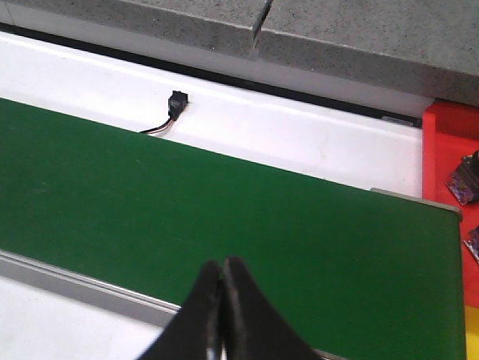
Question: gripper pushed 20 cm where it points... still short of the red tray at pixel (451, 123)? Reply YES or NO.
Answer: YES

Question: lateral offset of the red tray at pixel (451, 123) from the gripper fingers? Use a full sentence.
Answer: To be in line with the red tray at pixel (451, 123), the fingertips should slide 0.270 m to the right.

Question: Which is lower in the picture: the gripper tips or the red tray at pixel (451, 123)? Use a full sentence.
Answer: In the picture, the gripper tips appear lower than the red tray at pixel (451, 123).

